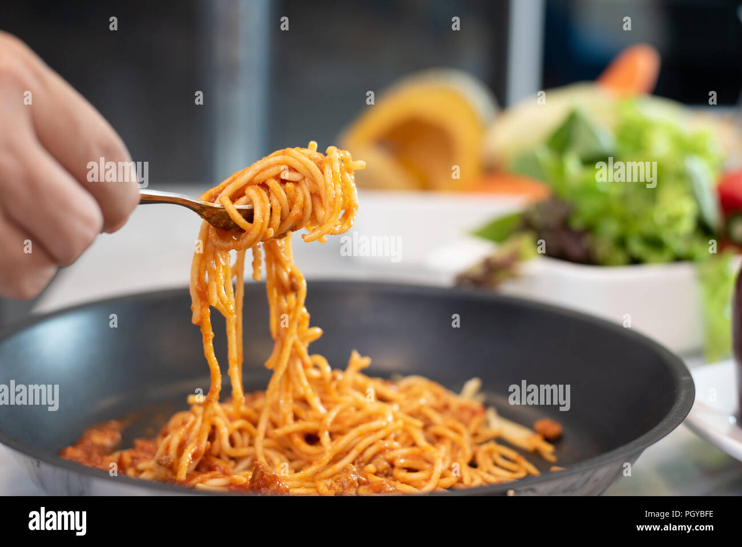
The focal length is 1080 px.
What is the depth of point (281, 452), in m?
0.551
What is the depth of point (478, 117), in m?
0.995
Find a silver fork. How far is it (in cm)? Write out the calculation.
Pixel: (197, 207)
Endpoints: (140, 192), (251, 220)
Size in pixels = √((251 − 140)² + (220 − 192)²) = 114 px
True size ≈ 5.5 cm
Depth = focal length × true size / size in pixels = 1080 × 5.5 / 114 = 52.1 cm
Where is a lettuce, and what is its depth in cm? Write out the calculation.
Pixel: (638, 202)
Endpoints: (556, 131), (732, 278)
Size in pixels = √((732 − 556)² + (278 − 131)²) = 229 px
True size ≈ 15.1 cm
Depth = focal length × true size / size in pixels = 1080 × 15.1 / 229 = 71.2 cm
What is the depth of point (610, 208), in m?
0.706
